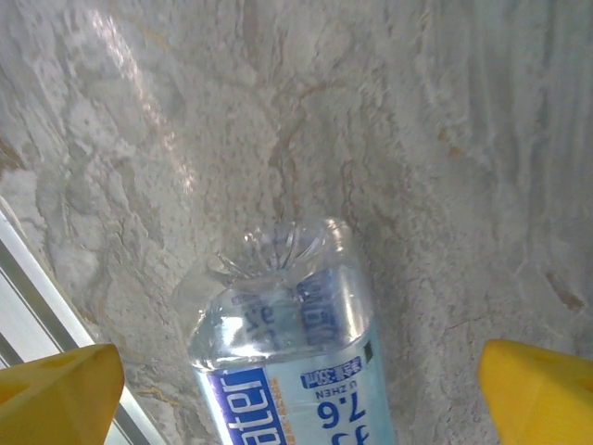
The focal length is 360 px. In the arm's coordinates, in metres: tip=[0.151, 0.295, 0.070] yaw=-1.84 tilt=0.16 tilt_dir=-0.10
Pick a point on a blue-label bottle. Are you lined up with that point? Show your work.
Blue-label bottle: pixel (287, 371)
Where the gripper would land: (301, 357)
Offset right in the image: about -0.004 m
Offset up in the image: about -0.003 m
Image right, in the arm's axes = (cos(yaw), sin(yaw)) = (cos(-1.84), sin(-1.84)) = (-0.266, -0.964)
Image up, in the arm's axes = (-sin(yaw), cos(yaw)) = (0.964, -0.266)
Move = offset right * image right + offset up * image up = -0.004 * (-0.266, -0.964) + (-0.003) * (0.964, -0.266) = (-0.002, 0.005) m
Goal = tip + move = (0.151, 0.295) + (-0.002, 0.005) = (0.149, 0.300) m
Distance to move = sqrt((-0.002)^2 + 0.005^2) = 0.005 m
Lined up (within 0.02 m)? 0.005 < 0.02, so yes
